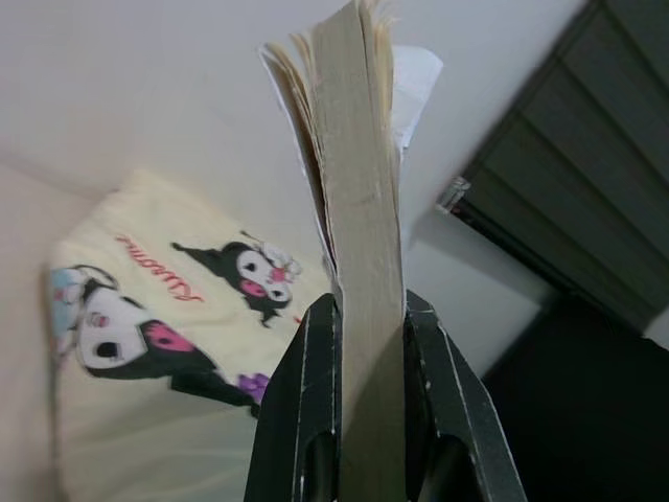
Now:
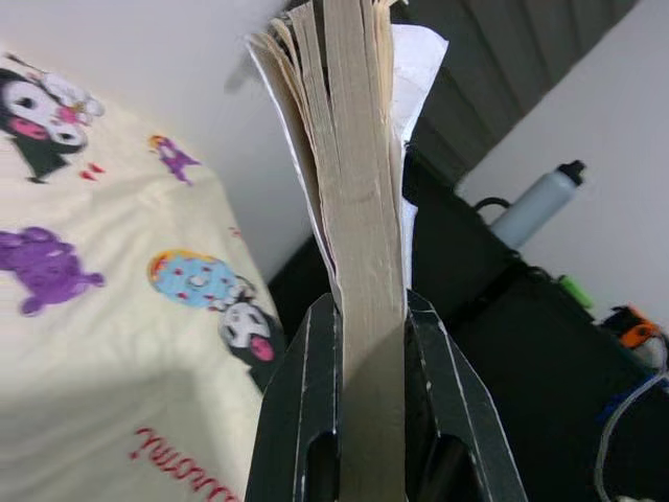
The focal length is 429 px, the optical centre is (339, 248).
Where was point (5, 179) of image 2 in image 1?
[243, 333]
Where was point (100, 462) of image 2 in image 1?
out of view
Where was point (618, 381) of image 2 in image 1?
out of view
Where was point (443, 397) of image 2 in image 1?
on the gripper
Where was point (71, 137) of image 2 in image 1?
[281, 294]
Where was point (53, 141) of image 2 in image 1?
[269, 298]
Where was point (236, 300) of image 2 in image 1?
hidden
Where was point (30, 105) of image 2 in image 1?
[254, 269]
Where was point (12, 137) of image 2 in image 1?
[244, 297]
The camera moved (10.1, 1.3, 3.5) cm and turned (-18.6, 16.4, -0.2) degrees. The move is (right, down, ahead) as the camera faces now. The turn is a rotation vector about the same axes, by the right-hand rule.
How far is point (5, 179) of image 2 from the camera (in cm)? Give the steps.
Match in image 1: (243, 333)
Lens distortion: small
Without the rotation = (243, 333) rotated by (18.6, -16.4, 0.2) degrees = (102, 192)
Parallax in x = 102 - 5 = 97 px
Pixels from centre = 102 - 339 = -237 px
Depth = (focal length · move right - pixels from centre · move ahead) / parallax = (429 · 10.1 - (-237) · 3.5) / 97 = (4332.9 - (-829.5)) / 97 = 5162.4 / 97 = 53.2 cm
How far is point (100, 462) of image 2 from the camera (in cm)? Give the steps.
Match in image 1: out of view, so can't triangulate
Depth ≈ 35.6 cm
